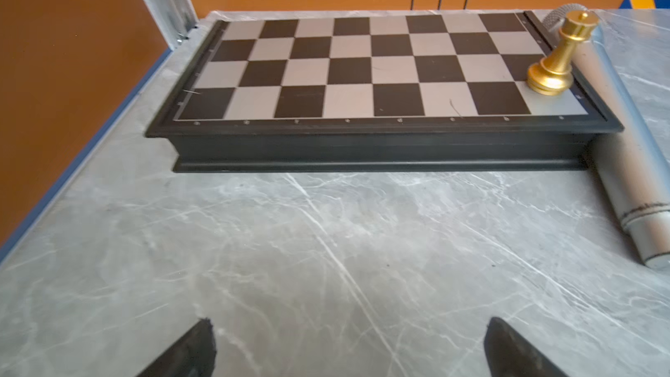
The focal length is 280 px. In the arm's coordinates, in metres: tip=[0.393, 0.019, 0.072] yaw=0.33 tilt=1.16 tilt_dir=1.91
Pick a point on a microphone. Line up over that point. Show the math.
Microphone: at (633, 173)
Spot straight below the gripper: (351, 366)
Gap right in the picture ≈ 0.174 m
Gap up in the picture ≈ 0.086 m
Picture right, in the arm's axes = (cos(yaw), sin(yaw)) = (cos(0.33), sin(0.33)) = (0.946, 0.324)
Picture up, in the arm's axes = (-sin(yaw), cos(yaw)) = (-0.324, 0.946)
Move = gap right × picture right + gap up × picture up = 0.174 × (0.946, 0.324) + 0.086 × (-0.324, 0.946) = (0.137, 0.138) m
New position = tip + move = (0.393, 0.019) + (0.137, 0.138) = (0.530, 0.157) m
Length of the move = √(0.137² + 0.138²) = 0.194 m
Lined up before moving (within 0.02 m)? 0.194 ≥ 0.02, so no
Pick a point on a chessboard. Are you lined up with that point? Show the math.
Chessboard: at (350, 66)
Spot straight below the gripper: (351, 366)
Gap right in the picture ≈ 0.003 m
Gap up in the picture ≈ 0.190 m
Picture right, in the arm's axes = (cos(yaw), sin(yaw)) = (cos(0.33), sin(0.33)) = (0.946, 0.324)
Picture up, in the arm's axes = (-sin(yaw), cos(yaw)) = (-0.324, 0.946)
Move = gap right × picture right + gap up × picture up = 0.003 × (0.946, 0.324) + 0.190 × (-0.324, 0.946) = (-0.059, 0.181) m
New position = tip + move = (0.393, 0.019) + (-0.059, 0.181) = (0.334, 0.200) m
Length of the move = √((-0.059)² + 0.181²) = 0.190 m
Lined up (within 0.02 m)? 0.190 ≥ 0.02, so no
